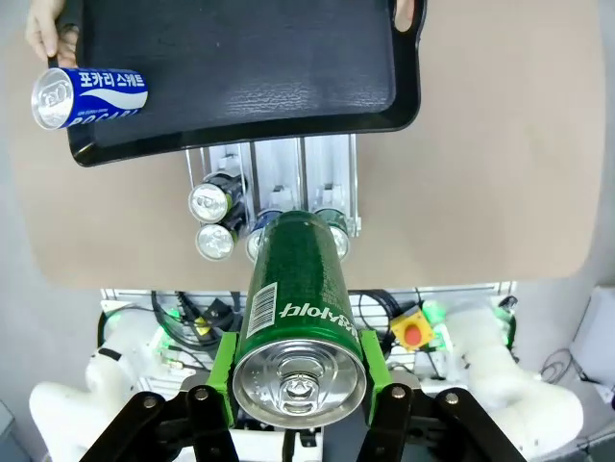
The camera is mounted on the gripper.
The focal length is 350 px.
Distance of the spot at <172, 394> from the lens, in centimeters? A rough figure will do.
The depth of the spot at <172, 394> is 95 centimeters.
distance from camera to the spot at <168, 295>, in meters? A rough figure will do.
The estimated depth of the spot at <168, 295> from the camera is 0.80 meters.
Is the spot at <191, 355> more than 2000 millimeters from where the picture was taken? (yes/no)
No.
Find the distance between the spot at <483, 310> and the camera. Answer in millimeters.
The depth of the spot at <483, 310> is 722 millimeters.
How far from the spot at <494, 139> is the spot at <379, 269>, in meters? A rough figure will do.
The real-world distance between the spot at <379, 269> and the spot at <494, 139> is approximately 0.29 meters.
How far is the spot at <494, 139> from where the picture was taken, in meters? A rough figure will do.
From where the picture was taken, the spot at <494, 139> is about 0.48 meters away.
